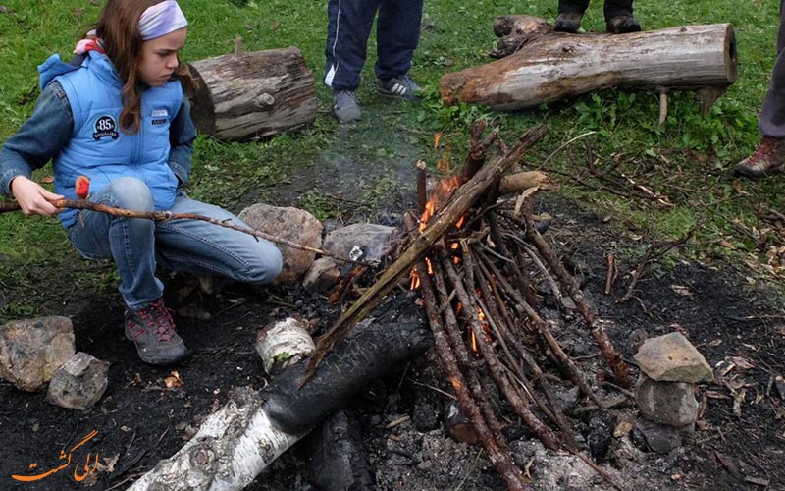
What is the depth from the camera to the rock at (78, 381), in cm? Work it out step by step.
Edges: (89, 354), (67, 408)
True size across the view ≈ 24.6 cm
Size in pixels = √((89 − 67)² + (408 − 354)²) = 58 px
Focal length ≈ 710 px
Depth = focal length × true size ÷ size in pixels = 710 × 24.6 ÷ 58 = 301.1 cm
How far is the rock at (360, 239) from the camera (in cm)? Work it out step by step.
Edges: (326, 235), (392, 246)
True size across the view ≈ 35.4 cm
Size in pixels = √((392 − 326)² + (246 − 235)²) = 67 px
Depth = focal length × true size ÷ size in pixels = 710 × 35.4 ÷ 67 = 375.1 cm
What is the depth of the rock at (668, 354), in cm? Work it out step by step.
Edges: (633, 358), (708, 363)
True size across the view ≈ 27.3 cm
Size in pixels = √((708 − 633)² + (363 − 358)²) = 75 px
Depth = focal length × true size ÷ size in pixels = 710 × 27.3 ÷ 75 = 258.4 cm
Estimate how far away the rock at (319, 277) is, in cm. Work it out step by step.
Edges: (304, 276), (340, 275)
True size across the view ≈ 18.4 cm
Size in pixels = √((340 − 304)² + (276 − 275)²) = 36 px
Depth = focal length × true size ÷ size in pixels = 710 × 18.4 ÷ 36 = 362.9 cm
